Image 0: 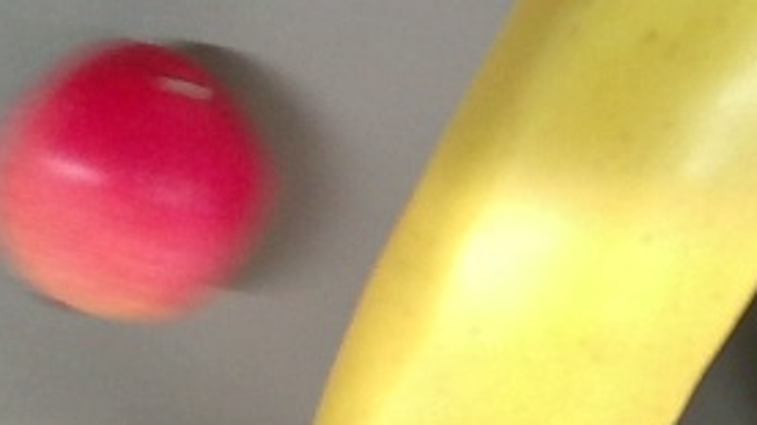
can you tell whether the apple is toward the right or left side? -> left
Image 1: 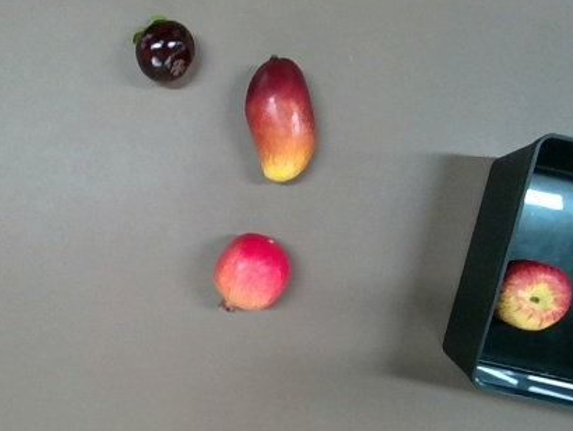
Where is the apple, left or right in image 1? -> right
